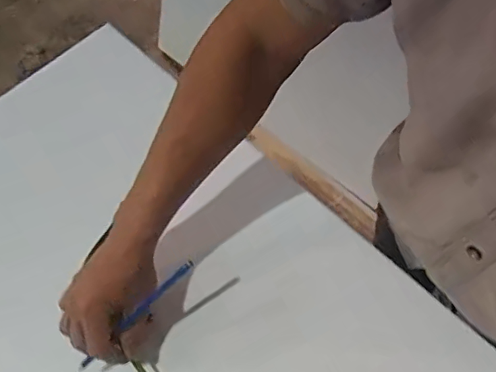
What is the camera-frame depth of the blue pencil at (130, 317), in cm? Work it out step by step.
Edge pixels: (78, 369), (193, 262)
Real size across the line of sight ≈ 16.4 cm
Size in pixels = √((193 - 78)² + (369 - 262)²) = 157 px
Focal length ≈ 510 px
Distance from the camera = focal length · real size / size in pixels = 510 · 16.4 / 157 = 53.3 cm
